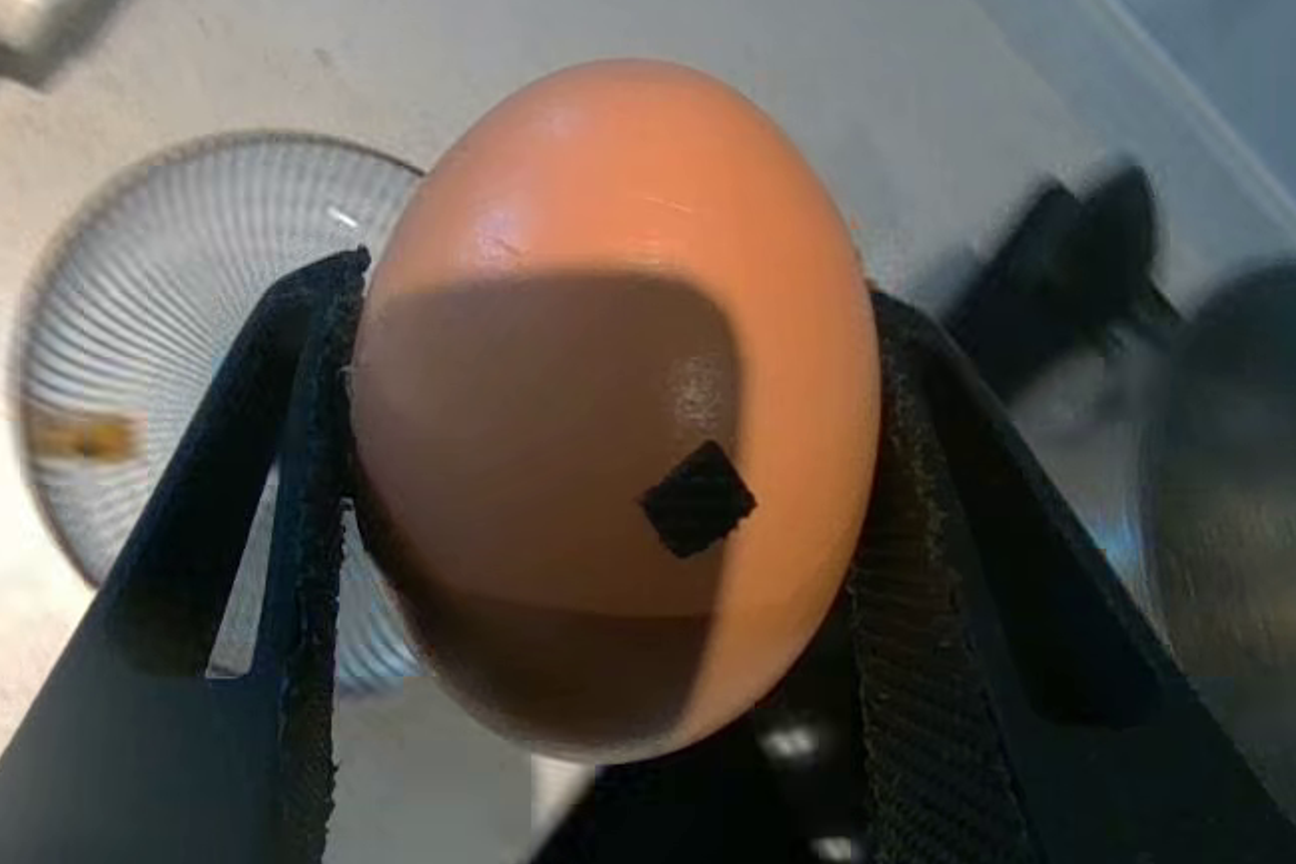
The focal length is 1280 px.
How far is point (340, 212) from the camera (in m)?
0.43
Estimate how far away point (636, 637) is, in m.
0.10
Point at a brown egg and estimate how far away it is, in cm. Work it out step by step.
Location: (614, 356)
Edges: (355, 438), (878, 383)
Apparent span = sqrt((878 - 355)^2 + (438 - 383)^2) = 526 px
Physical span: about 4.5 cm
Distance = focal length * physical span / apparent span = 1280 * 4.5 / 526 = 11.0 cm
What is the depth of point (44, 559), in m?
0.37
